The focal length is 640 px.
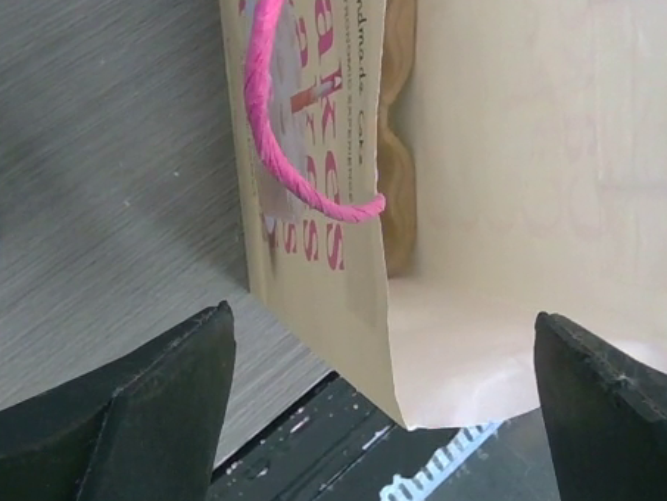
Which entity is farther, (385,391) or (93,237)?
(93,237)

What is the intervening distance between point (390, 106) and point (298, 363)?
0.190 m

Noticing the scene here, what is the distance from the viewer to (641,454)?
83 mm

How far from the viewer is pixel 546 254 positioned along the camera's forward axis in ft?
0.966

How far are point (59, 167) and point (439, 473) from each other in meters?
0.348

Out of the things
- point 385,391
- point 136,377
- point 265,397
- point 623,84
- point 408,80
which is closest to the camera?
point 136,377

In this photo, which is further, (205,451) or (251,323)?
(251,323)

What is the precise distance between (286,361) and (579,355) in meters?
0.351

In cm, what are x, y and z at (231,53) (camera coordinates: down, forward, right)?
(-12.0, 39.5, -6.1)

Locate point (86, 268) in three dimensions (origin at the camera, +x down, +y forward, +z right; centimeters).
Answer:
(1.1, 40.2, -14.9)

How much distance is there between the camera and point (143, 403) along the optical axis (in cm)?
9.9

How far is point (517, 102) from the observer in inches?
11.95

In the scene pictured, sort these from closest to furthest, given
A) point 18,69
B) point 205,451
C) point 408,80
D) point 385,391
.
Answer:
point 205,451
point 385,391
point 18,69
point 408,80

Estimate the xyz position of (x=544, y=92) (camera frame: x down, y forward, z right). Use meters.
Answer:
(-0.072, 0.283, 0.097)

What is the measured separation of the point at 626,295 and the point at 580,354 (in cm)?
15.4

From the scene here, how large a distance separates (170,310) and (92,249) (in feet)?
0.197

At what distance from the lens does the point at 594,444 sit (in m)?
0.102

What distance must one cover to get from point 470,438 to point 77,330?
0.987 ft

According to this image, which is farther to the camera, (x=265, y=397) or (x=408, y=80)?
(x=265, y=397)

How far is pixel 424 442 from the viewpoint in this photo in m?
0.488

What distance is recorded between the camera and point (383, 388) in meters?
0.180

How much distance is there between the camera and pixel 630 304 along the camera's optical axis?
24.2cm

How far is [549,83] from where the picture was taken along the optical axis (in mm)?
279
